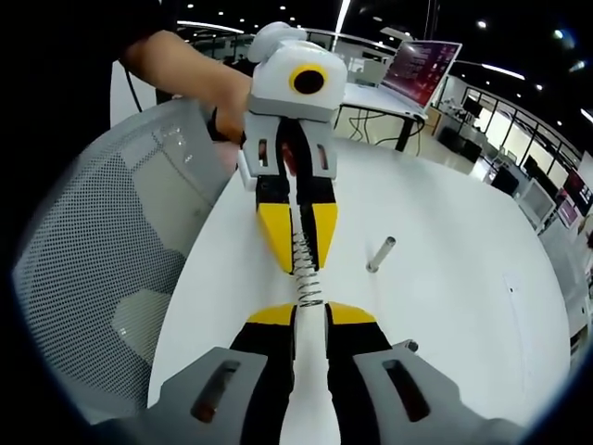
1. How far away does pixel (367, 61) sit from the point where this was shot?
~3812 millimeters
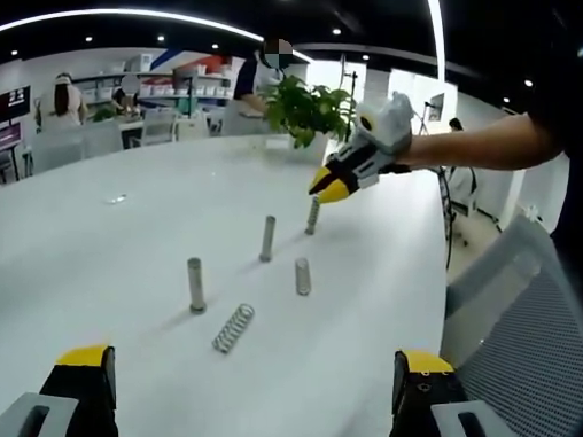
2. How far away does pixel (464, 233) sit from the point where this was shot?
~2966 millimeters
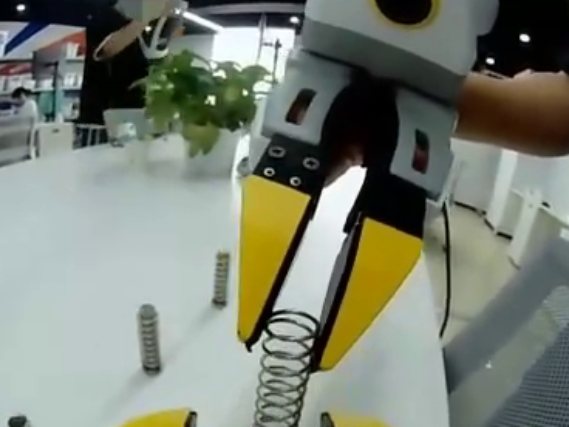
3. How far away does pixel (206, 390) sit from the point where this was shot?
~202 millimeters
